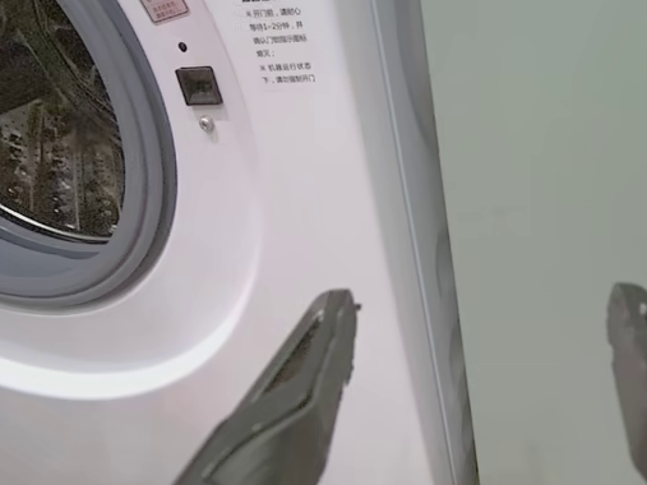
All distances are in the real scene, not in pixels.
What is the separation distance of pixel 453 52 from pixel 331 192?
0.366 feet

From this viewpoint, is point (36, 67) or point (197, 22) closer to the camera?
point (197, 22)

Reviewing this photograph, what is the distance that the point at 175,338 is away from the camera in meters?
0.526

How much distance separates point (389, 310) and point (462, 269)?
0.060m

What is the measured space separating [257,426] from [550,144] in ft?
0.893

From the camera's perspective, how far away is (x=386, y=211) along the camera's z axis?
370mm

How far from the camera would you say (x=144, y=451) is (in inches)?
23.78

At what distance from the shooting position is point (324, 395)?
8.7cm

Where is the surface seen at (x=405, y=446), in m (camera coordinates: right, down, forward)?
(0.063, 0.158, 0.487)

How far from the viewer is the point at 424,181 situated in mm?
369

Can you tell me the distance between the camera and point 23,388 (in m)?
0.606

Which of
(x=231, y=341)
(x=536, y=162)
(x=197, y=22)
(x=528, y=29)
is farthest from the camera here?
(x=231, y=341)

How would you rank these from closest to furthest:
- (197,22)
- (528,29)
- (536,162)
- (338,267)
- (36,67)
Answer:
(528,29) → (536,162) → (197,22) → (338,267) → (36,67)

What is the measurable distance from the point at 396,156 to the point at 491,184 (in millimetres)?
57

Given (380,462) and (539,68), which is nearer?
(539,68)

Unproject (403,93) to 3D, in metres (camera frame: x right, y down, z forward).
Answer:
(0.043, -0.080, 0.337)

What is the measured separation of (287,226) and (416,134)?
0.099 m

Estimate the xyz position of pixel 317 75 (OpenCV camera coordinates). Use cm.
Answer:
(-0.3, -8.6, 33.0)

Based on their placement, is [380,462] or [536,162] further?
[380,462]

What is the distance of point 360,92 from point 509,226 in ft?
0.372

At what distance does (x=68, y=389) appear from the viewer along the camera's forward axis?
1.938 ft

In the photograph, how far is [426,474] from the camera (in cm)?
50.2

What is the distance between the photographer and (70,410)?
0.602 m
